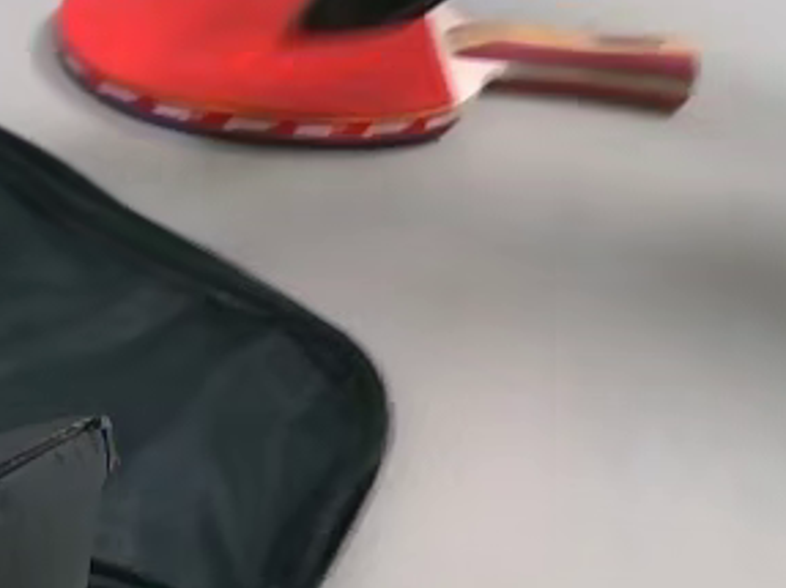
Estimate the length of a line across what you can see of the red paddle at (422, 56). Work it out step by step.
Actual size ≈ 24.8 cm
Opposite edges: (57, 38), (697, 70)
Size in pixels = √((697 - 57)² + (70 - 38)²) = 641 px
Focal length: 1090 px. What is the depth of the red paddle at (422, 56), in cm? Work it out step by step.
Distance = focal length × actual size / size in pixels = 1090 × 24.8 / 641 = 42.2 cm
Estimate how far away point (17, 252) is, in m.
0.303
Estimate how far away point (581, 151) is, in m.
0.406
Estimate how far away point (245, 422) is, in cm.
26.5
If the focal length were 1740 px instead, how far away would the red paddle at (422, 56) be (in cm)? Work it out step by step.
Distance = focal length × actual size / size in pixels = 1740 × 24.8 / 641 = 67.3 cm
